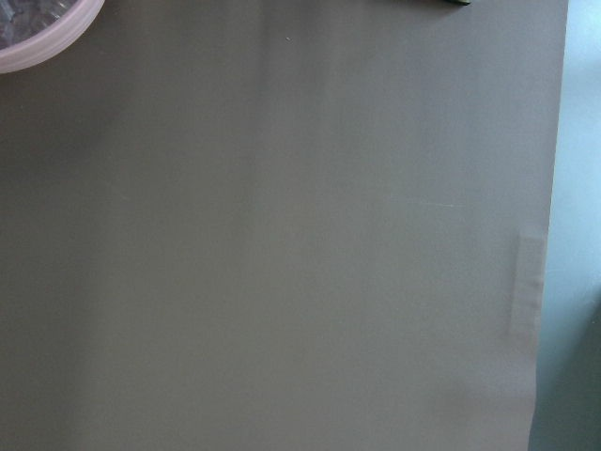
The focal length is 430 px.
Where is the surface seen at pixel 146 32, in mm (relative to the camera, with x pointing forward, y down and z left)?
(338, -150, 121)

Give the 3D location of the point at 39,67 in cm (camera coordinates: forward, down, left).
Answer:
(32.2, -11.7, 19.5)

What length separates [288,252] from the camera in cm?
36.4

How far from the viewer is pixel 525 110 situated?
1.355 feet

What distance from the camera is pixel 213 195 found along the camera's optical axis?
35.0 centimetres

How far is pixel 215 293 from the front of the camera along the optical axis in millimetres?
350

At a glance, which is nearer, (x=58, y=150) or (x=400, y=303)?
(x=58, y=150)

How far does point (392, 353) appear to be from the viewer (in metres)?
0.38

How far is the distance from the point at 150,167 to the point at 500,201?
31.3cm

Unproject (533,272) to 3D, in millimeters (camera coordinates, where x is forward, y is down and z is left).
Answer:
(416, 47, -222)

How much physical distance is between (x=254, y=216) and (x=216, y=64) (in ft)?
0.41

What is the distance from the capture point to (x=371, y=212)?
0.38 meters

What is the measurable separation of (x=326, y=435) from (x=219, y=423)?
92 mm

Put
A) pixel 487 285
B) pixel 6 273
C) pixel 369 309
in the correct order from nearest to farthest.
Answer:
pixel 6 273
pixel 369 309
pixel 487 285

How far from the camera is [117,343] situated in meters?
0.33

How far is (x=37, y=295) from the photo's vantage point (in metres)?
0.32

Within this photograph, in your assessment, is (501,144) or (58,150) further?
(501,144)

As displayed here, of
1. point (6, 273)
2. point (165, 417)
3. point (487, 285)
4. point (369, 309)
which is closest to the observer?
point (6, 273)

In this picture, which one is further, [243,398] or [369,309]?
[369,309]

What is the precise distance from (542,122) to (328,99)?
214mm

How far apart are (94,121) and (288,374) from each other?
0.25 meters

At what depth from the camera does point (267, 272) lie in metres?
0.36

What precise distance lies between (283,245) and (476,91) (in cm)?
23.0
